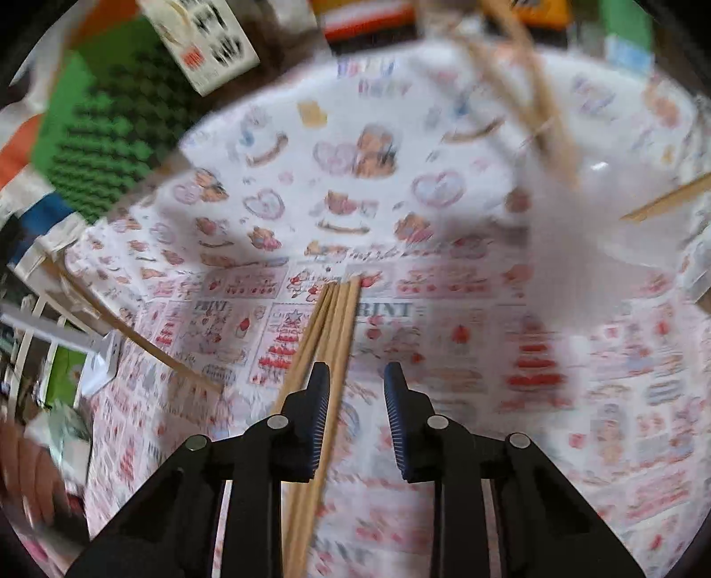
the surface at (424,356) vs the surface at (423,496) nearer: the surface at (423,496)
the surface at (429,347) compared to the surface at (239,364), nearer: the surface at (429,347)
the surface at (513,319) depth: 160 millimeters
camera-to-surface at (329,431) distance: 158 millimeters
